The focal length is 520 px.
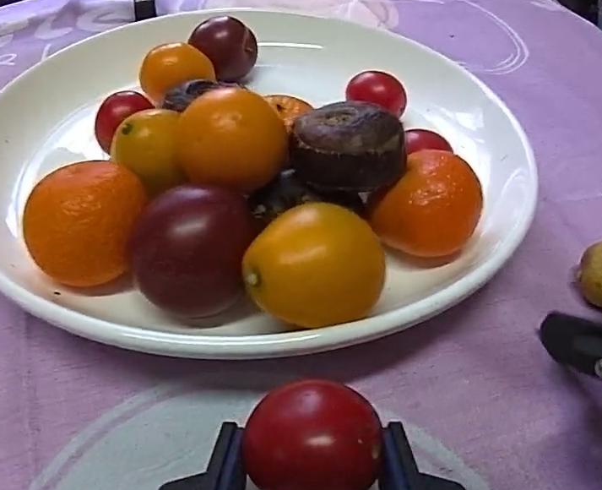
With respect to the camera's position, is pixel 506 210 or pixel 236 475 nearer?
pixel 236 475

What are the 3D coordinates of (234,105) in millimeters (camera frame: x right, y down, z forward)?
(-22, -46, 166)

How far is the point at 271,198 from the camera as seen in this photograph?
0.179 meters

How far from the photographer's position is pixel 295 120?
183mm

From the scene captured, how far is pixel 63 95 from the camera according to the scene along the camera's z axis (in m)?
0.251

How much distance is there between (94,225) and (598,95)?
1.128ft

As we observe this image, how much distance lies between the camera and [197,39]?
267 mm

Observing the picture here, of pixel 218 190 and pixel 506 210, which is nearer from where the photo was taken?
pixel 218 190

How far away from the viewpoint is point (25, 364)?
0.516ft

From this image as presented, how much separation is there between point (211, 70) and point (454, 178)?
0.146 metres

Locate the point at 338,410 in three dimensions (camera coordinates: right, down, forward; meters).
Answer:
(0.008, 0.034, 0.104)

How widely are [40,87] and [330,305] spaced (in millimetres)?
206

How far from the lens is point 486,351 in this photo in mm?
173

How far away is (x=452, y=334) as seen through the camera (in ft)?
0.583

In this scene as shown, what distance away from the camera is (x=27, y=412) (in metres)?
0.145

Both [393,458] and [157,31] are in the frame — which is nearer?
[393,458]

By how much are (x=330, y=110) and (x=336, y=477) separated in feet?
0.414

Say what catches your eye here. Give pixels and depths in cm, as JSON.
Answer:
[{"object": "white plate", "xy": [502, 151], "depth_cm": 22.4}, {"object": "red cherry tomato", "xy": [312, 444], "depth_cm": 9.9}]
